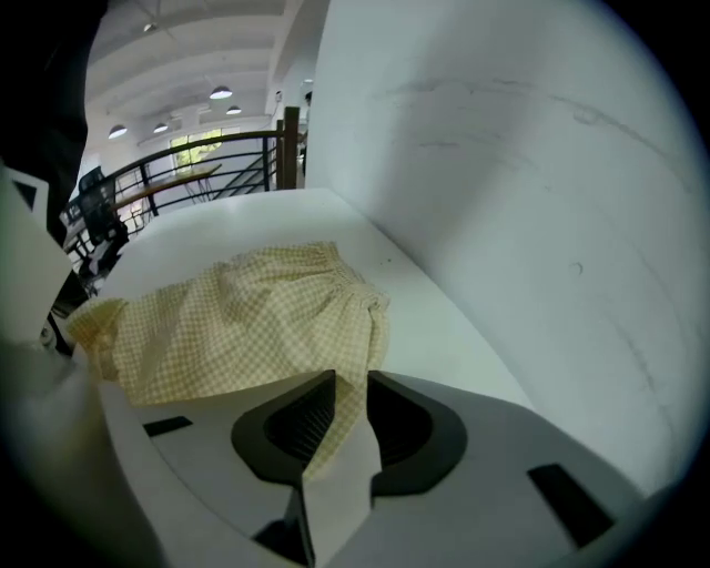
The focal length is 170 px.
Quick one: depth of the spot at pixel (440,246)?
0.240 m.
Distance from camera: which is greater, the spot at pixel (333,241) or the spot at pixel (356,159)?
The spot at pixel (356,159).
As seen in the photo, which lies farther from the camera: the spot at pixel (397,193) or the spot at pixel (492,350)?
The spot at pixel (397,193).
Let me know the depth of the spot at pixel (399,346).
0.170 m.
What's the as-the-crow-flies distance from the spot at pixel (399,346) to the spot at pixel (356,159)?
0.450 m.
Check: the spot at pixel (468,195) nearer than 0.3 m to camera? Write 1 for yes and 0 for no.
1
how far between the spot at pixel (468,195) and the spot at pixel (492,350)
0.203 m.
